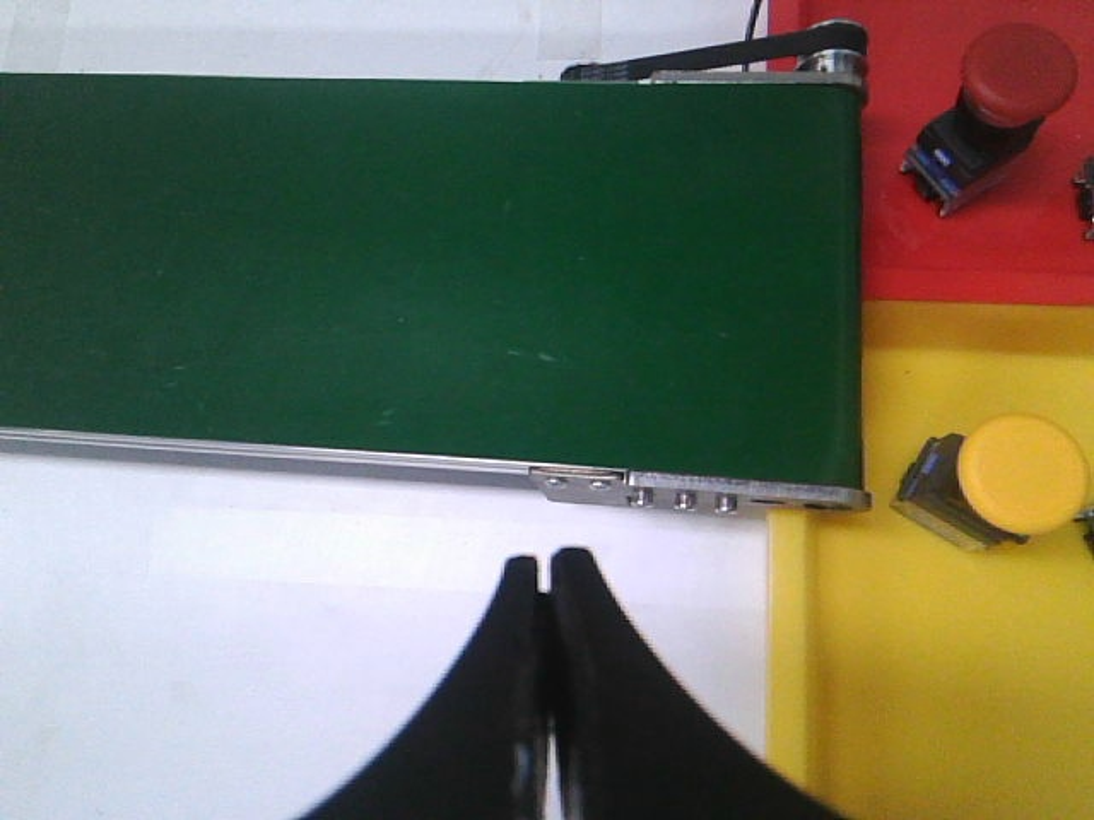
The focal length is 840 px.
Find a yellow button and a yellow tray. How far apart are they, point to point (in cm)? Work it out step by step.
Yellow button: at (1023, 474), depth ≈ 26.2 cm
Yellow tray: at (932, 675), depth ≈ 32.0 cm
Offset across the image ≈ 8.2 cm
Depth offset = 32.0 - 26.2 = 5.8 cm
Total distance = √(offset across the image² + depth offset²) = √(8.2² + 5.8²) = 10.0 cm
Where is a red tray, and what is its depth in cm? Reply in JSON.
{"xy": [1009, 248], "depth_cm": 35.9}
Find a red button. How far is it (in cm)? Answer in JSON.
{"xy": [1019, 72], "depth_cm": 29.4}
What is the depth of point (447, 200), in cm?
31.5
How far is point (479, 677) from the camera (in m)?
0.082
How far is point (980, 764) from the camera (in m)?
0.311
